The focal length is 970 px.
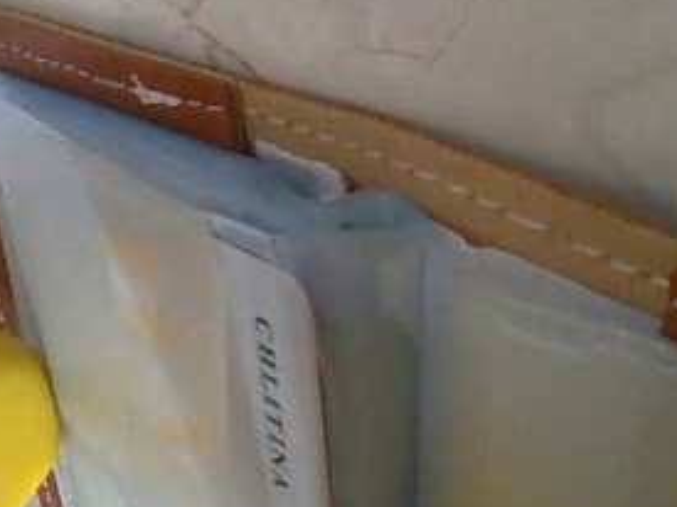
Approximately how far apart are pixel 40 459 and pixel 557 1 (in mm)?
89

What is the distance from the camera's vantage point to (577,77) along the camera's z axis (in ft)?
0.217

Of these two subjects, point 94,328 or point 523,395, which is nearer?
point 523,395

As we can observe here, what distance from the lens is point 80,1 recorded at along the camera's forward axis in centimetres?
10.4

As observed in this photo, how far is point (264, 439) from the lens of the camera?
0.085m

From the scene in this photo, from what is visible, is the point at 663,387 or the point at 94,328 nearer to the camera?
the point at 663,387

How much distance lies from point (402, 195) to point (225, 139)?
21mm

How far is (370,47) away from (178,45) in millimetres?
25

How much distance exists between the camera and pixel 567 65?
66mm

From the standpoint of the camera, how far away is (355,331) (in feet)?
0.251

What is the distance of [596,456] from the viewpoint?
0.070 metres

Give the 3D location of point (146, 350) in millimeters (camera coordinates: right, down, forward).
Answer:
(-20, 10, 99)

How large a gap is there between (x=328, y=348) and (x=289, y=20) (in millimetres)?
28

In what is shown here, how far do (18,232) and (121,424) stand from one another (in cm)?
2.7

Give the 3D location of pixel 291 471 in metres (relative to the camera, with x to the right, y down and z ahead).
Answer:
(-0.004, 0.019, 0.084)

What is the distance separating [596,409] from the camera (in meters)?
0.069

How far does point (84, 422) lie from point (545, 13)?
8.0 cm

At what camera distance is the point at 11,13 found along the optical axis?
4.31 inches

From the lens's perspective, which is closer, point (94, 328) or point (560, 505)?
point (560, 505)

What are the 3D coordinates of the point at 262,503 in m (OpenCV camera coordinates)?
(-0.007, 0.023, 0.089)

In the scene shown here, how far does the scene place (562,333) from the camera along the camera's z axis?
0.069 m
